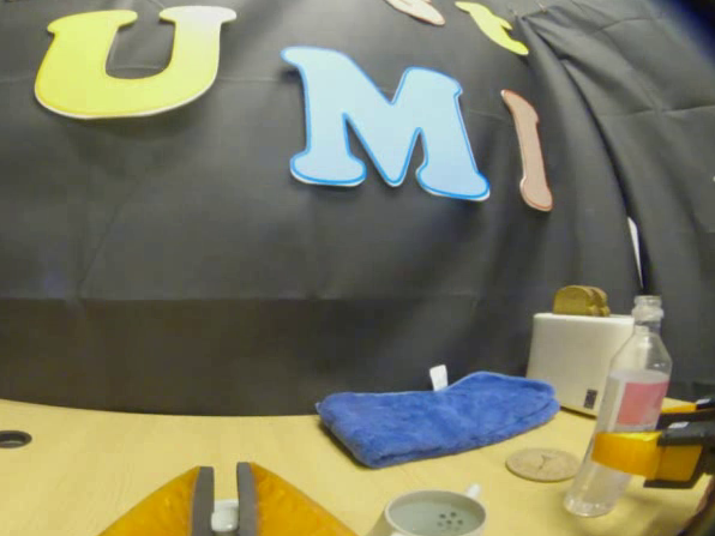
(1) Of the spot at (403, 106) and the spot at (78, 214), which is a longer way from the camera?
Solution: the spot at (403, 106)
(2) What is the true 3D distance from the spot at (403, 106) to the spot at (78, 214)?
Solution: 60.5 cm
(3) What's the camera's distance to the spot at (271, 254)?
Solution: 54.0 cm
(4) Which is the more faraway one, the spot at (253, 248) or the spot at (424, 176)?
Solution: the spot at (424, 176)
(5) Tell me the distance from the viewpoint to the spot at (301, 43).
Solution: 62.5 cm
(6) what is distance between the spot at (271, 254) and the spot at (301, 43)
Solution: 48.0 cm
